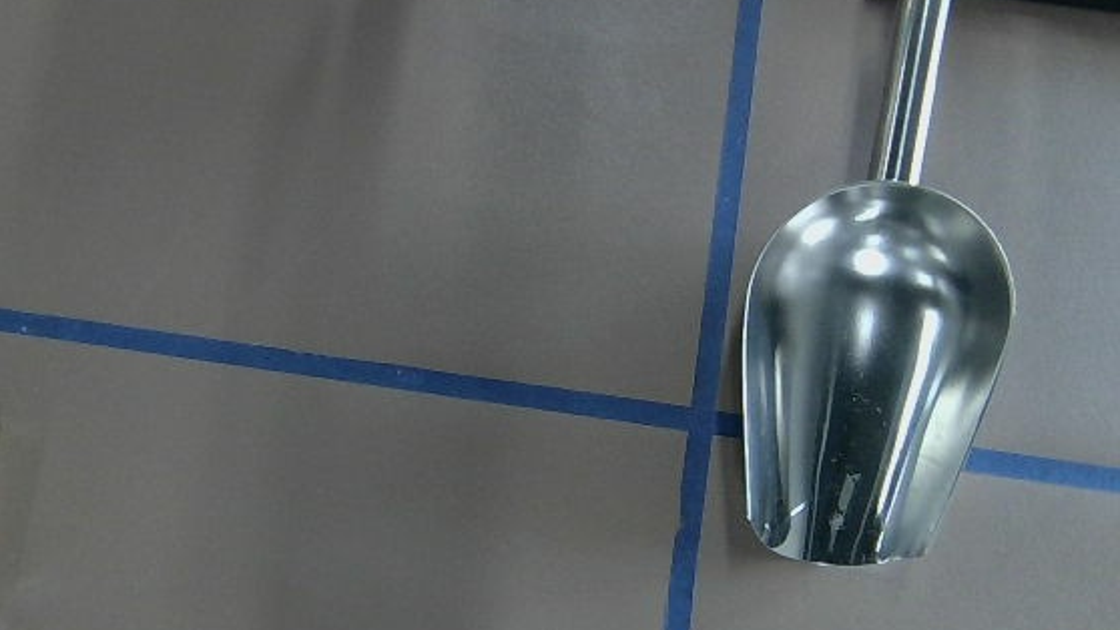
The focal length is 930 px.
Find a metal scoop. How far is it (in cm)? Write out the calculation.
Position in the image: (882, 289)
Edge pixels: (786, 226), (1012, 288)
Size in pixels = sqrt((1012 - 786)^2 + (288 - 226)^2) = 234 px
True size ≈ 8.5 cm
Depth = focal length * true size / size in pixels = 930 * 8.5 / 234 = 33.8 cm
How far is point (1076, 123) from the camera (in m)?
0.392
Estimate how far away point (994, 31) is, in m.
0.400
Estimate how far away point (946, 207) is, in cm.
34.3
